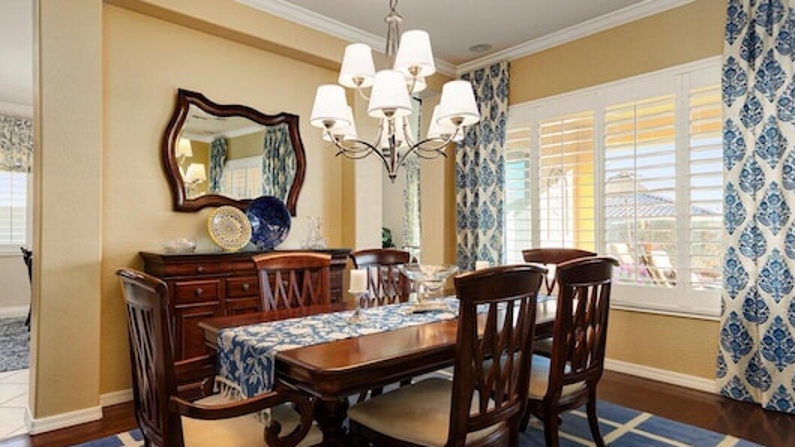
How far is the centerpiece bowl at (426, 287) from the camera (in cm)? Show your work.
Edges: (401, 271), (457, 271)
Real size ~ 28.3 cm
Apparent size = 457 - 401 = 56 px
Focal length ~ 460 px
Depth = focal length * real size / apparent size = 460 * 28.3 / 56 = 232.5 cm
